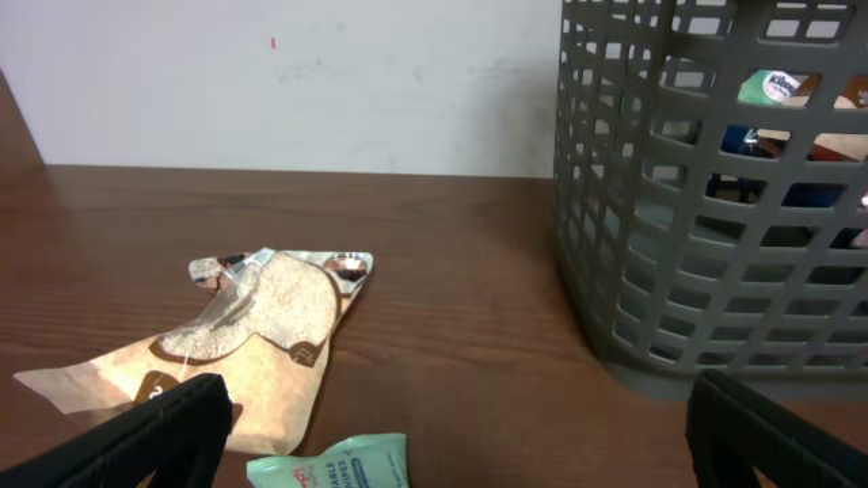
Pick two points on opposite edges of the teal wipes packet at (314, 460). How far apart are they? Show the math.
Real size ~ 8.2 cm
Endpoints: (251, 460), (404, 460)
Apparent size = 404 - 251 = 153 px
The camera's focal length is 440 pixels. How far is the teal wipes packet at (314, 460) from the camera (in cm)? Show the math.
Distance from the camera = focal length * real size / apparent size = 440 * 8.2 / 153 = 23.6 cm
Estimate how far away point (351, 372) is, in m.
0.318
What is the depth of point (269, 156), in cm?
60.9
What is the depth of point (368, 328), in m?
0.357
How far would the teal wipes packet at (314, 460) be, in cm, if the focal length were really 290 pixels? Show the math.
Distance from the camera = focal length * real size / apparent size = 290 * 8.2 / 153 = 15.5 cm
